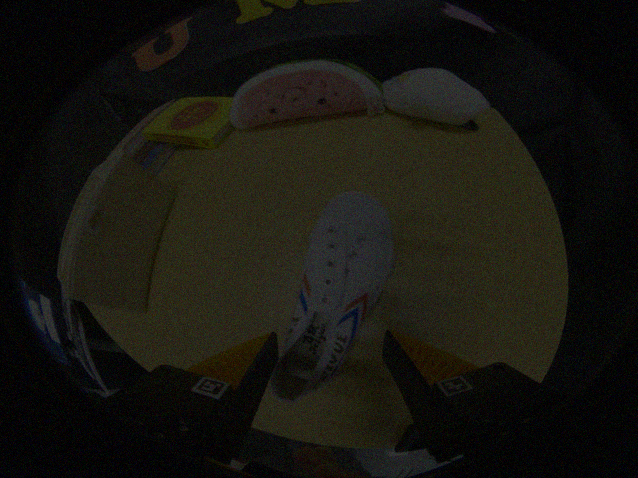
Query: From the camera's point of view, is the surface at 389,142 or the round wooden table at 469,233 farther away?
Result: the surface at 389,142
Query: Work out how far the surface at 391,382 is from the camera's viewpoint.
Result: 0.154 m
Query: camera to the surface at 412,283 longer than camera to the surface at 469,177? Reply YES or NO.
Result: NO
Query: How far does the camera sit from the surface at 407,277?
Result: 0.204 m
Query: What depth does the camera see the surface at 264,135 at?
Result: 0.365 m
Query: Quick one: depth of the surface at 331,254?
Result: 0.189 m
